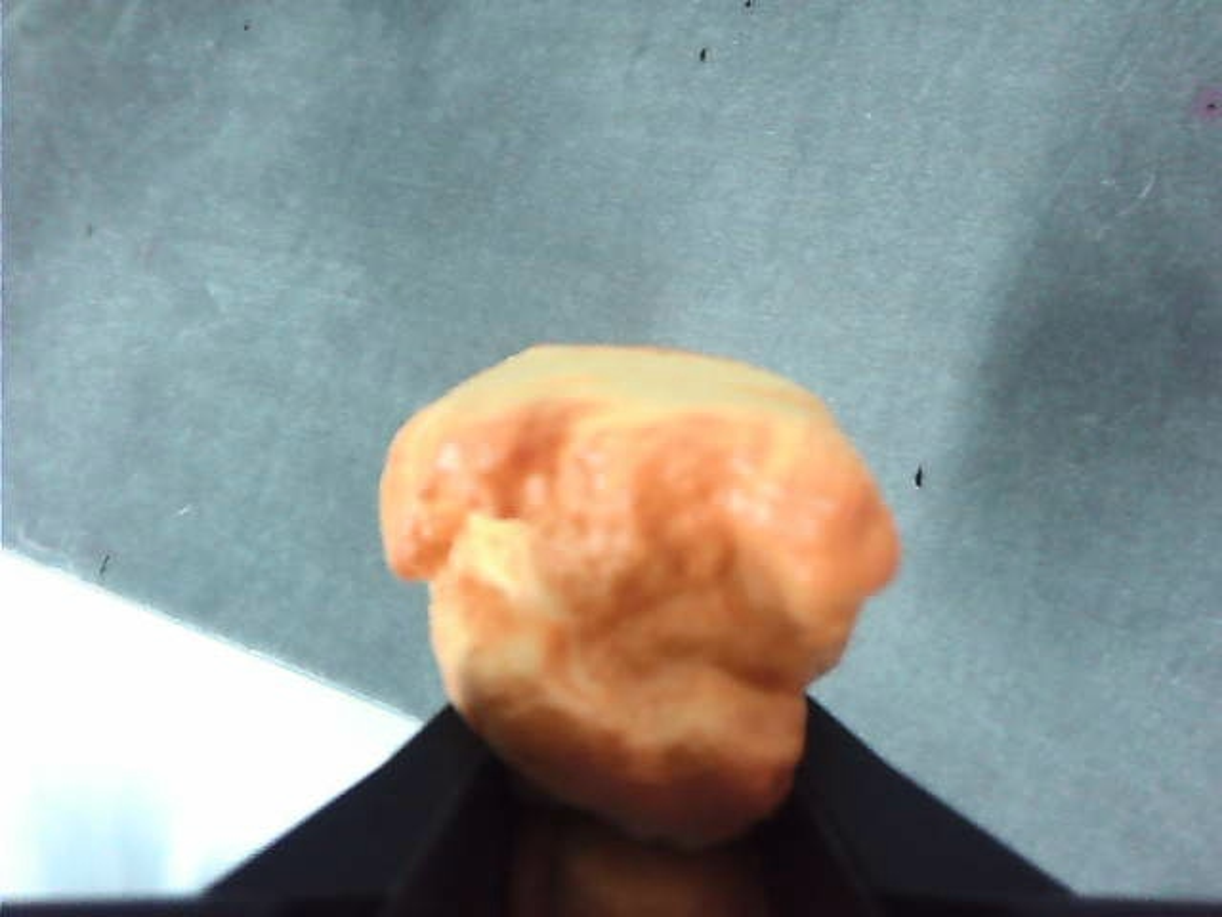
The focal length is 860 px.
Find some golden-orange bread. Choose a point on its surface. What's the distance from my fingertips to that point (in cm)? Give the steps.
Where the fingertips would meet: at (633, 662), depth ≈ 12.3 cm
Golden-orange bread: at (652, 533), depth ≈ 7.3 cm
Forward = object depth − fingertip depth = 7.3 − 12.3 = -5.0 cm
Right of the fingertips ≈ 0.1 cm
Down from the fingertips ≈ -2.3 cm
Total distance = √(forward² + right² + down²) = √((-5.0)² + 0.1² + (-2.3)²) = 5.5 cm
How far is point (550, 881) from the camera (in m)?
0.084
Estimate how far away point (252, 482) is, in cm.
36.0
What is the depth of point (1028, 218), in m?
0.260
